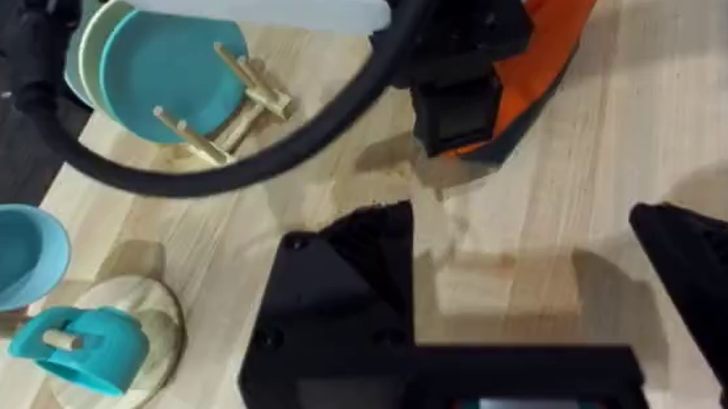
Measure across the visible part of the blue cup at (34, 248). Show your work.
Real size ≈ 5.1 cm
Edge pixels: (34, 207), (34, 300)
Apparent size = 300 − 207 = 93 px
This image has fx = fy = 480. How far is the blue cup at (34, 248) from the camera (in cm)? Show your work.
Depth = focal length × real size ÷ apparent size = 480 × 5.1 ÷ 93 = 26.3 cm
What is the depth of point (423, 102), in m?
0.230
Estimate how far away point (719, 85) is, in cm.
37.0
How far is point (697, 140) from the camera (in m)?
0.355
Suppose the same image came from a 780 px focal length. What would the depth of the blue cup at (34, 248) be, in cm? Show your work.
Depth = focal length × real size ÷ apparent size = 780 × 5.1 ÷ 93 = 42.8 cm
